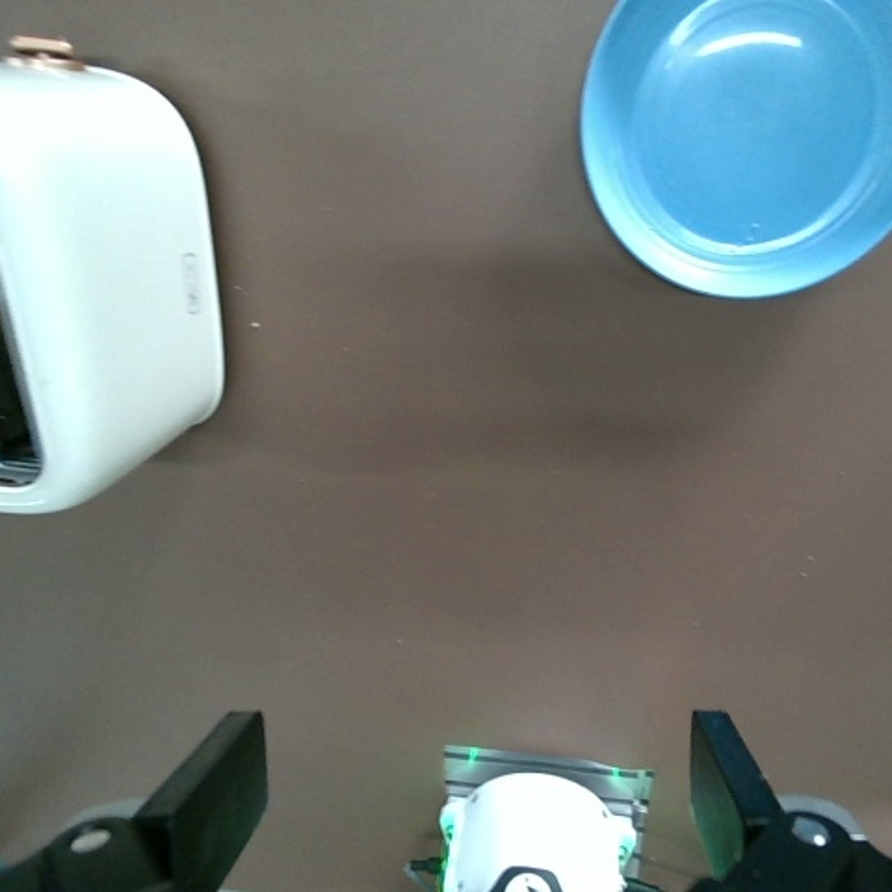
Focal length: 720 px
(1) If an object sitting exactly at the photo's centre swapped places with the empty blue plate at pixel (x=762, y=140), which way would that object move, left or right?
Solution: Right
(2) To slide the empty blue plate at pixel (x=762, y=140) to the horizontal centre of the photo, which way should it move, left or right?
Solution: Left
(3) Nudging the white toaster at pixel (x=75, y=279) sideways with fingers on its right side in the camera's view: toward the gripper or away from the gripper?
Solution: Away from the gripper
